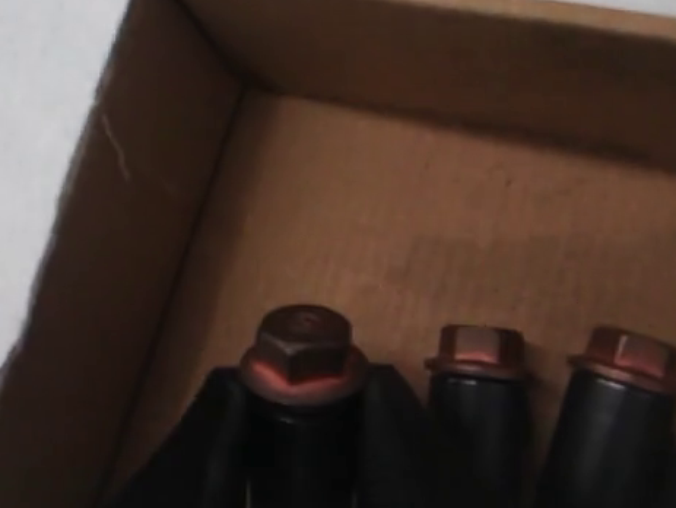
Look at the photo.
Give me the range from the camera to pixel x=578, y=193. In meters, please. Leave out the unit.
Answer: 0.154
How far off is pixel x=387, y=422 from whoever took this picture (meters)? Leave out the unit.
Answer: 0.097
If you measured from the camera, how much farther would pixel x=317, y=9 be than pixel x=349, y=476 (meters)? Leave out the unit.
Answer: 0.021
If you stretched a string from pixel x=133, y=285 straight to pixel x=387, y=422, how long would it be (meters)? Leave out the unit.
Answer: 0.077
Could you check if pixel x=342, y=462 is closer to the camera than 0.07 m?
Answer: No
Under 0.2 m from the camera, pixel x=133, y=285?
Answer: Yes
